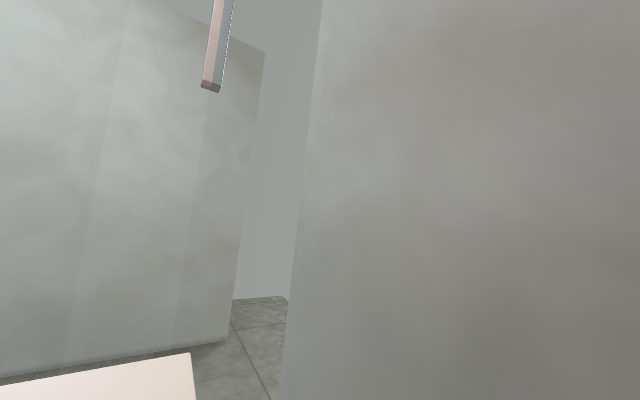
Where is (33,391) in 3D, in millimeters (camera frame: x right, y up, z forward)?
(-164, -110, 135)

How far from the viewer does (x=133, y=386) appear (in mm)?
147

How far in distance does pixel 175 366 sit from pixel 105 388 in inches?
1.47

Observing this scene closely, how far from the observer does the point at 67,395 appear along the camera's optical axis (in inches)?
5.32

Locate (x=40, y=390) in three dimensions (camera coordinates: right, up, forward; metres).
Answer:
(-0.161, -0.110, 0.137)

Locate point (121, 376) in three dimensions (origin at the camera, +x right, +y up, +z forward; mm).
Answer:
(-129, -115, 154)

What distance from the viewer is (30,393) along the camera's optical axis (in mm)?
134

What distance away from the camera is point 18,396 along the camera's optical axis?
0.430 feet

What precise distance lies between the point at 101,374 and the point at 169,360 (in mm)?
38

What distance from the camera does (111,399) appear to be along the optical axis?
0.445ft

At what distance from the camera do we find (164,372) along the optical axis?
0.531ft

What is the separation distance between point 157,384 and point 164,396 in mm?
14

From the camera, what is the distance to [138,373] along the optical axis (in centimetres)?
15.8

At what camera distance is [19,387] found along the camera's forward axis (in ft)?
0.450

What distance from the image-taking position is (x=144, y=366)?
16.6 centimetres
